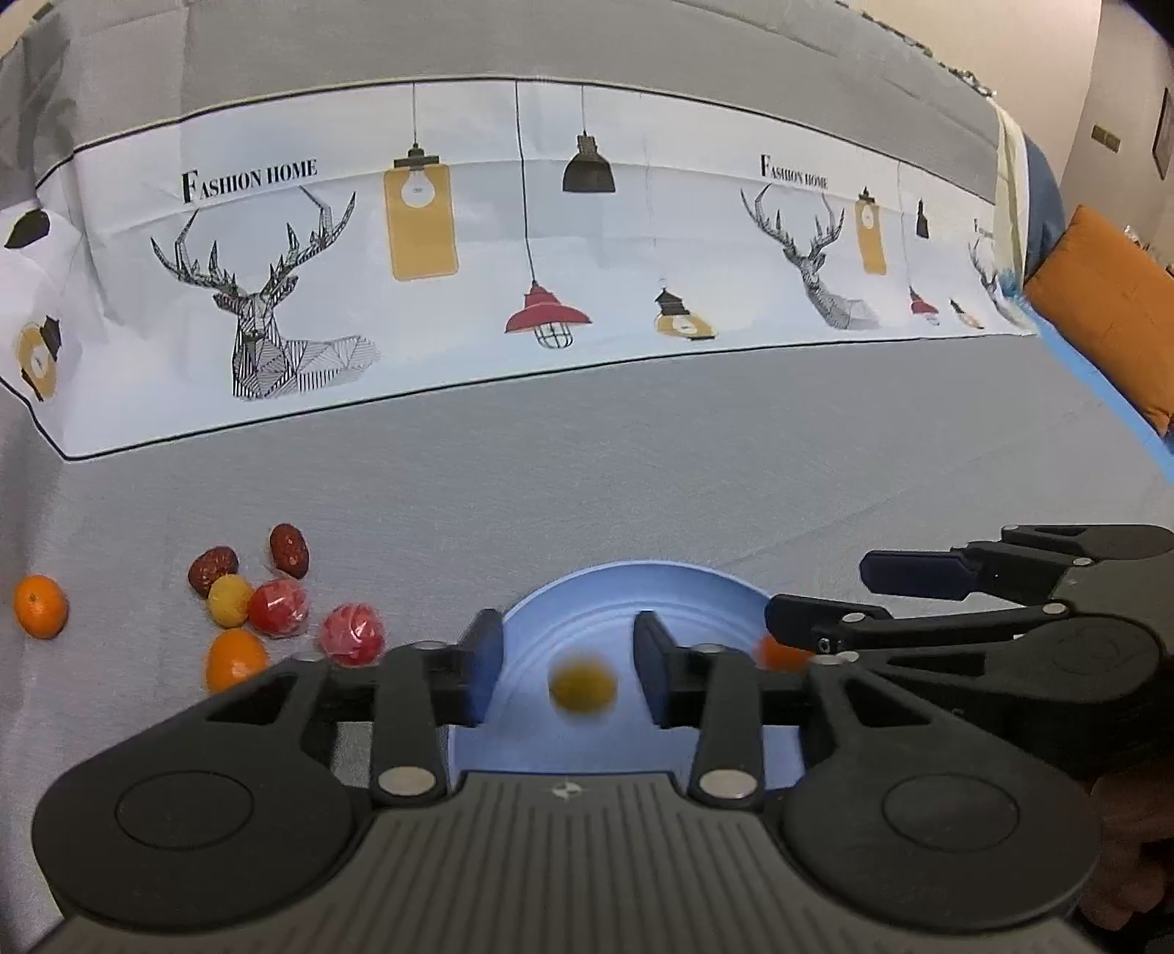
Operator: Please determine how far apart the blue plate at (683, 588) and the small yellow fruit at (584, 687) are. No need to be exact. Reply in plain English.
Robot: The vector from the blue plate to the small yellow fruit has a length of 0.08 m.
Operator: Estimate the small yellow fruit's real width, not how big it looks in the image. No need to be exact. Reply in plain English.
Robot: The small yellow fruit measures 0.03 m across.
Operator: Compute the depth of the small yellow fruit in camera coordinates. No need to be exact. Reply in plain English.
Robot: The small yellow fruit appears at a camera distance of 0.25 m.
